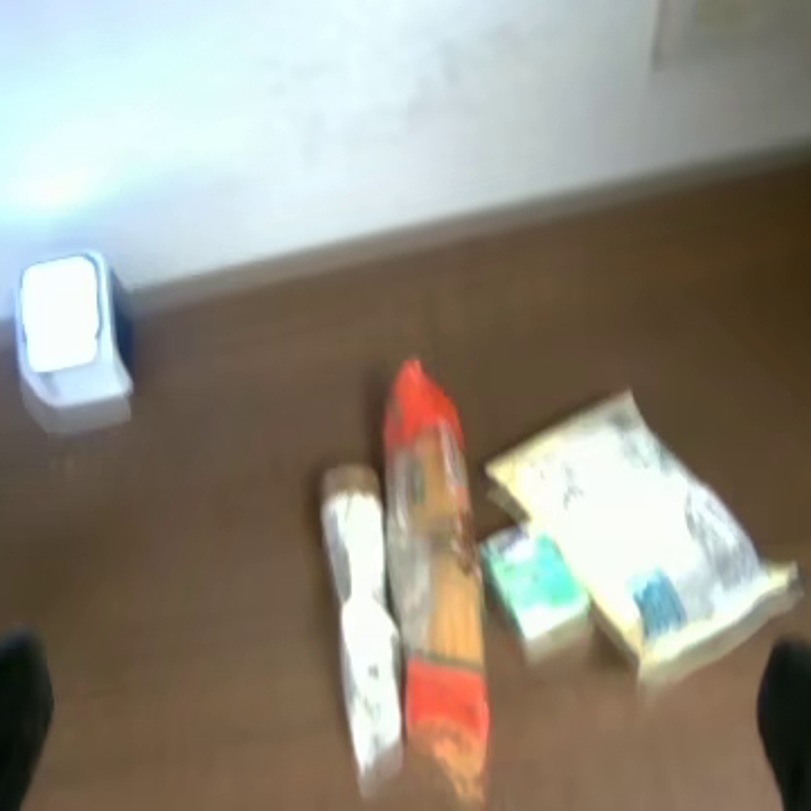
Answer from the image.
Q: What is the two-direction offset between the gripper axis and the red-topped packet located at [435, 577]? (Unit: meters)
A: 0.021 meters right and 0.246 meters down.
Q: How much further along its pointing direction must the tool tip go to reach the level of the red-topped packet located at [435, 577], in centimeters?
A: Roughly 33.4 centimeters.
